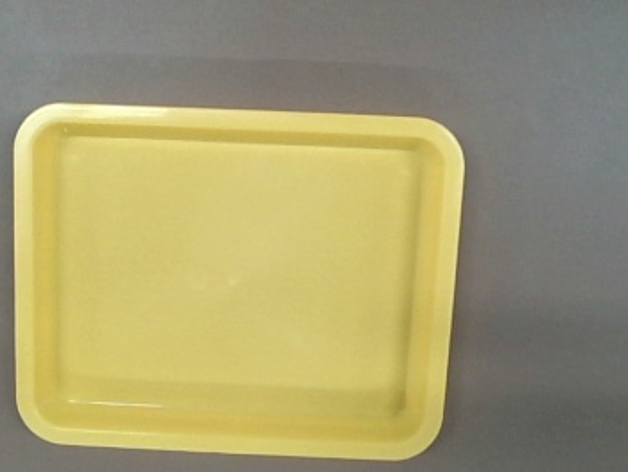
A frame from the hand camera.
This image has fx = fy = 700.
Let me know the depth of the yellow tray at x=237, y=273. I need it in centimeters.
About 55.3 cm from the camera.
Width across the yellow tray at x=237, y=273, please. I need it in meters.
0.331 m or so.
